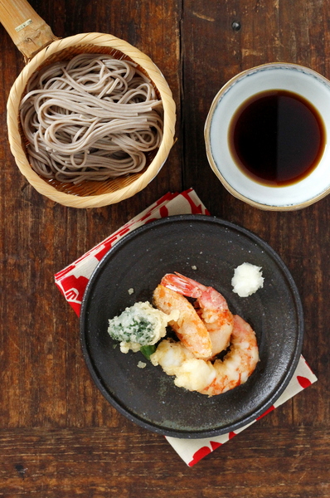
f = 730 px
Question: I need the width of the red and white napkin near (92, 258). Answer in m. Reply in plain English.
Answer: For the red and white napkin near (92, 258), the width is 0.164m.

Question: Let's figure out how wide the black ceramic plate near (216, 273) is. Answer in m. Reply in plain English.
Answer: The width across the black ceramic plate near (216, 273) works out to 0.215m.

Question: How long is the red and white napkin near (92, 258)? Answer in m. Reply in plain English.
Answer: The longest visible dimension of the red and white napkin near (92, 258) is 0.233m.

